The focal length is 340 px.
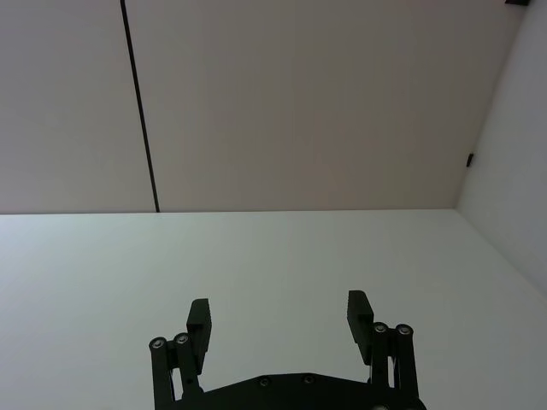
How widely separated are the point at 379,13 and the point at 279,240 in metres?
0.272

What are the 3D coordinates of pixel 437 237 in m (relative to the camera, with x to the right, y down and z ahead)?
(0.213, 0.042, 0.429)

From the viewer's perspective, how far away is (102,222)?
0.439 metres

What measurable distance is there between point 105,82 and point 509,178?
0.466 meters

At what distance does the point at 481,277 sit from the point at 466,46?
0.255 metres

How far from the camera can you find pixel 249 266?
1.252 ft

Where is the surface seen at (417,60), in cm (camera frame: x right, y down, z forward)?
(16.2, -16.1, 37.0)

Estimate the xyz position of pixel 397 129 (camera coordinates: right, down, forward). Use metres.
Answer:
(0.155, -0.093, 0.412)

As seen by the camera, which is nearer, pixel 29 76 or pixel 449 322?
pixel 449 322

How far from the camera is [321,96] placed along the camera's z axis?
0.387m

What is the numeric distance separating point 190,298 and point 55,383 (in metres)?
0.126

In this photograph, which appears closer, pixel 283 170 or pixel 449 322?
pixel 449 322

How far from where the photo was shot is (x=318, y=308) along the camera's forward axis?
1.091ft

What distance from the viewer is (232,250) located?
0.402 m

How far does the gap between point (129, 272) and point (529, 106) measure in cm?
46.1

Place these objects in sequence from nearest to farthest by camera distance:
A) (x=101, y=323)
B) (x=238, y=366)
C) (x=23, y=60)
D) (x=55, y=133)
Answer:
(x=238, y=366)
(x=101, y=323)
(x=23, y=60)
(x=55, y=133)

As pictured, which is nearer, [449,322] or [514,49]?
[449,322]

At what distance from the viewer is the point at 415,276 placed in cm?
37.3

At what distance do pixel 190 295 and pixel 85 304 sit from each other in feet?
0.331

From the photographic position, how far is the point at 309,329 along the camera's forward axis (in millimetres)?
312

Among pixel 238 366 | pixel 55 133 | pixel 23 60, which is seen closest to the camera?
pixel 238 366

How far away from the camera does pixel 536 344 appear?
0.301m

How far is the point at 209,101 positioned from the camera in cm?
38.4
